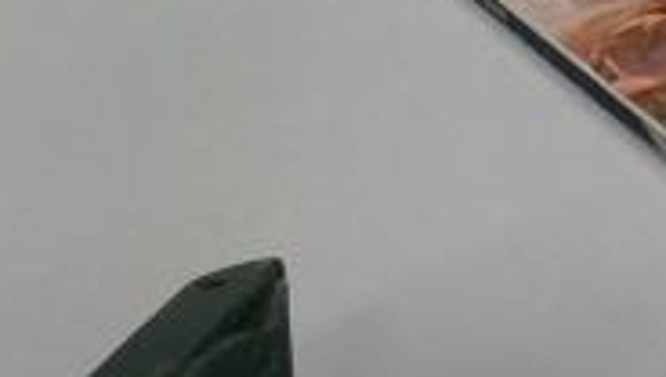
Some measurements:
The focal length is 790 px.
how far away is point (x=117, y=121) from the camera in this shot
Give it in centimetres. Tell me briefly.
=> Maybe 19.2 cm.
Please report the distance between the lens and point (x=588, y=121). Give it in centimetres. Tell me briefly.
=> 17.9 cm from the camera.
Point (x=465, y=132) from point (x=168, y=353), distance in centimetres? Tell me briefly.
=> ~11.5 cm
I want to know how far point (x=465, y=226) is from point (x=588, y=121). Give it in centimetres. Answer in a sentence.
=> That's roughly 4.4 cm.
